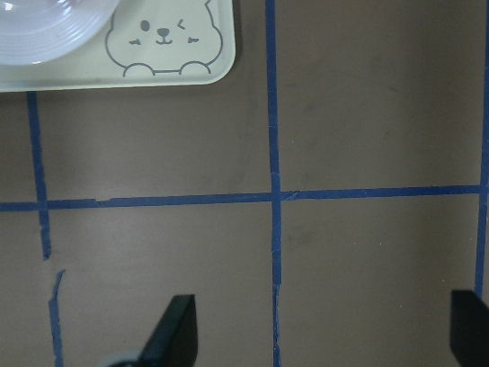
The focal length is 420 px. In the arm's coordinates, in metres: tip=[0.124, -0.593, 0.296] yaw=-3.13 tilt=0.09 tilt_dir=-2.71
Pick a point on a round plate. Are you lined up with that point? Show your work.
Round plate: pixel (47, 18)
Going straight down, the gripper lands at: (280, 183)
Offset right in the picture ≈ -0.226 m
Offset up in the picture ≈ 0.174 m
Picture right, in the arm's axes = (cos(yaw), sin(yaw)) = (cos(-3.13), sin(-3.13)) = (-1.000, -0.012)
Picture up, in the arm's axes = (-sin(yaw), cos(yaw)) = (0.012, -1.000)
Move = offset right × picture right + offset up × picture up = -0.226 × (-1.000, -0.012) + 0.174 × (0.012, -1.000) = (0.228, -0.171) m
Goal = tip + move = (0.124, -0.593) + (0.228, -0.171) = (0.352, -0.764) m
Length of the move = √(0.228² + (-0.171)²) = 0.285 m
Lined up (within 0.02 m)? 0.285 ≥ 0.02, so no
